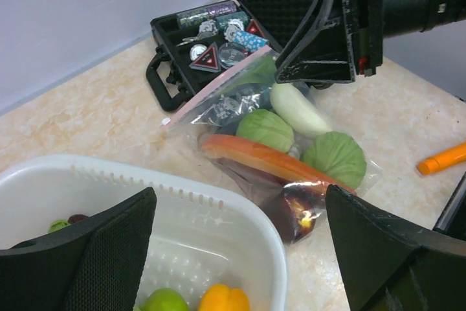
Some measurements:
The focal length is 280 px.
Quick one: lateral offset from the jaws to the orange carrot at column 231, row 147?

Estimate: 1.8 cm left.

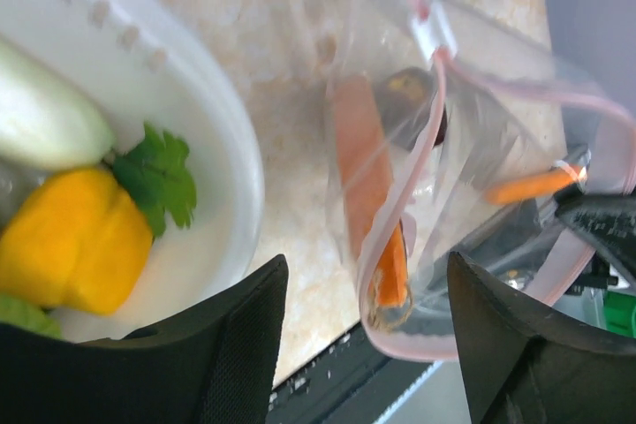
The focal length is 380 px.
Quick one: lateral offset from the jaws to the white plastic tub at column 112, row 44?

Estimate: 10.9 cm left.

